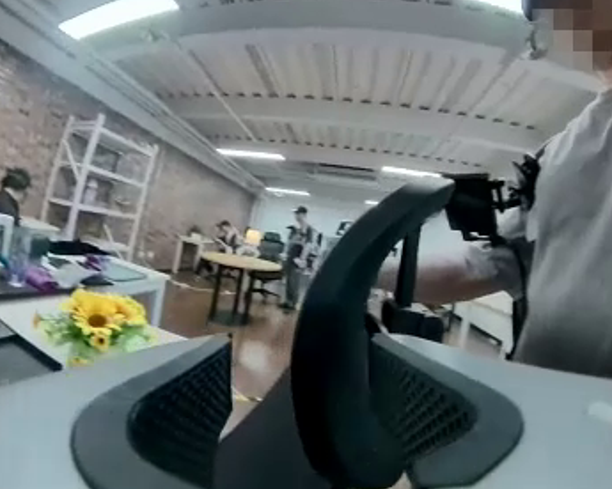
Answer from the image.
Not the pixel distance, the real one: how far is point (215, 7) from point (348, 142) (m)? A rough figure will do. Digits only. Answer: 3.3
is point (176, 87) closer than 7 meters to the camera
Yes or no? Answer: yes
Depth to point (348, 142), please. Answer in m. A rough figure will do. Digits only. Answer: 4.6
Please identify which of point (215, 7) and point (227, 247) is nearest the camera. Answer: point (215, 7)
Looking from the camera, how much further away is point (274, 208) than point (518, 149) (m)? A rough figure will do. Digits only. Answer: 2.7
What's the camera's distance to point (247, 87) (m)? A rough figure will do. Digits only. Answer: 3.1
